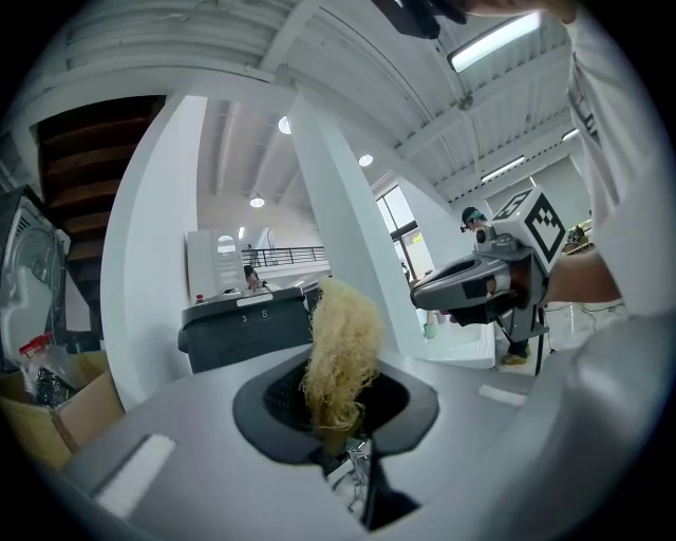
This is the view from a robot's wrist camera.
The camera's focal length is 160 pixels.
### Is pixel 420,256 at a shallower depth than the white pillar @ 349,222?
nope

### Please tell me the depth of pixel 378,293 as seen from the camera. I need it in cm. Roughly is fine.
It's 55 cm away.

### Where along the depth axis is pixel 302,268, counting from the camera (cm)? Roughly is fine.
That's 629 cm.

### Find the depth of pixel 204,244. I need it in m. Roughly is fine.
Around 1.34 m.

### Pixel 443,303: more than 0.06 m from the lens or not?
yep

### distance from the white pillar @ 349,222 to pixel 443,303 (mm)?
Somewhere around 516 mm.

